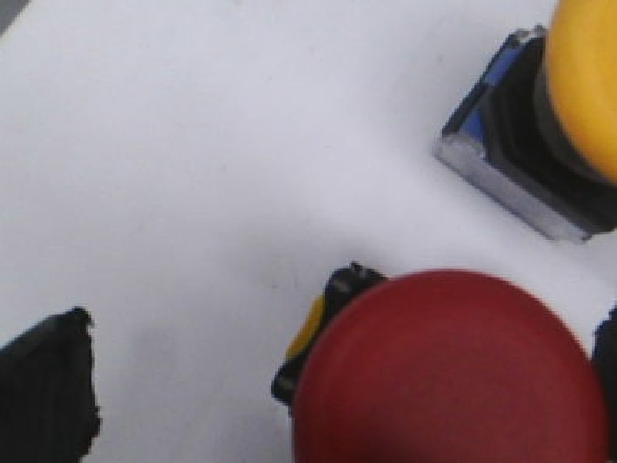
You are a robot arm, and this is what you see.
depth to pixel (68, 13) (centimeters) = 17
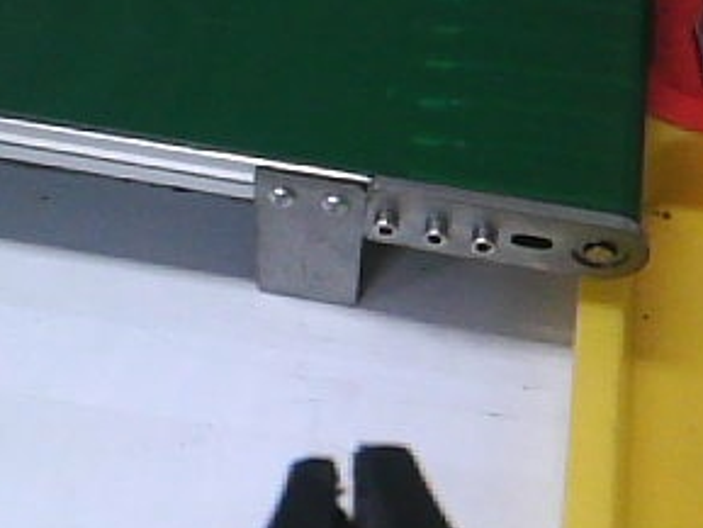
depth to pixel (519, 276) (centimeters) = 41
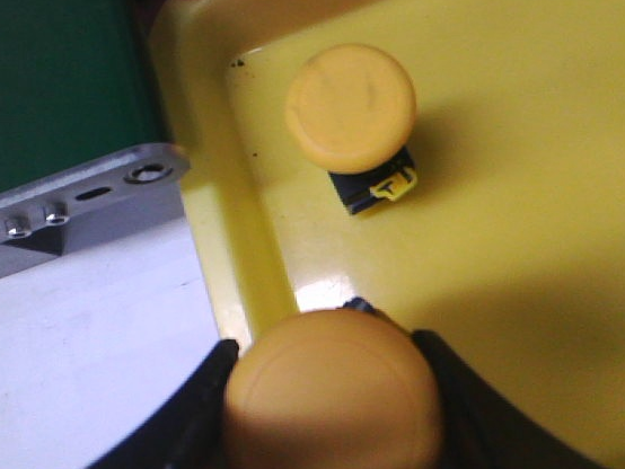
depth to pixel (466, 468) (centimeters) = 8
